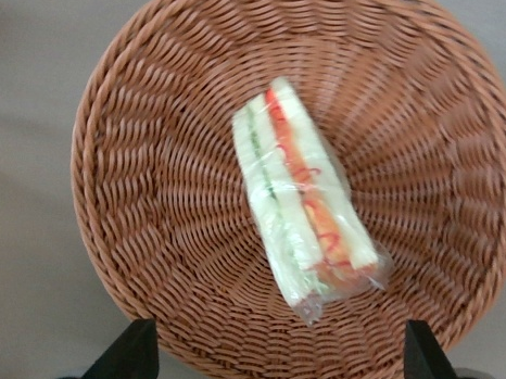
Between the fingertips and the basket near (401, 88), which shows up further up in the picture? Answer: the basket near (401, 88)
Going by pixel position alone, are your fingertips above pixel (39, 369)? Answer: yep
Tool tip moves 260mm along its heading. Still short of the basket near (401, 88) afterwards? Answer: nope
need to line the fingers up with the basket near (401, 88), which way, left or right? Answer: right
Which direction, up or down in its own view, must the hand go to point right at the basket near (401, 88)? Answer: up
